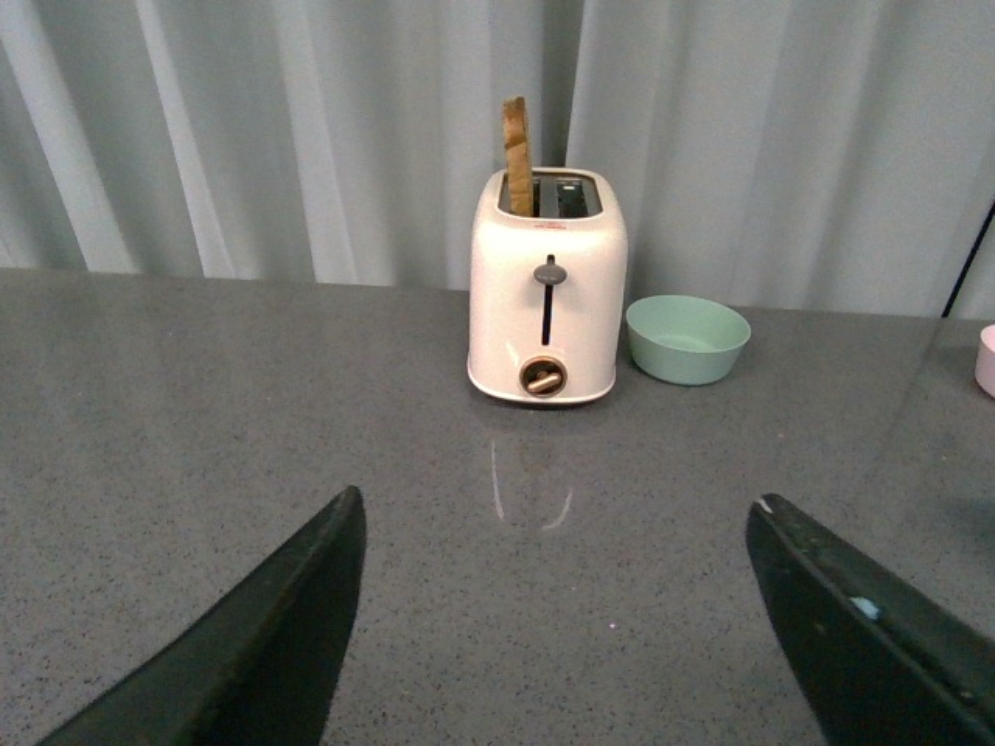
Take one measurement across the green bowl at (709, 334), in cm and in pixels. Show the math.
Actual size ≈ 11.4 cm
Edges: (630, 340), (747, 340)
Size in pixels = 747 - 630 = 117 px
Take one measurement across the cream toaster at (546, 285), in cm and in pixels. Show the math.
Actual size ≈ 12.5 cm
Edges: (470, 283), (624, 289)
Size in pixels = √((624 - 470)² + (289 - 283)²) = 154 px
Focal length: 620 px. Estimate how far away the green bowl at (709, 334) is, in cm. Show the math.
Distance = focal length · actual size / size in pixels = 620 · 11.4 / 117 = 60.4 cm
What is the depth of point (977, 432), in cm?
54.3
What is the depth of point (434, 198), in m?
0.733
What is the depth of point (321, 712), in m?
0.087
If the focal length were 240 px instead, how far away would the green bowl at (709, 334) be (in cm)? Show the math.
Distance = focal length · actual size / size in pixels = 240 · 11.4 / 117 = 23.4 cm
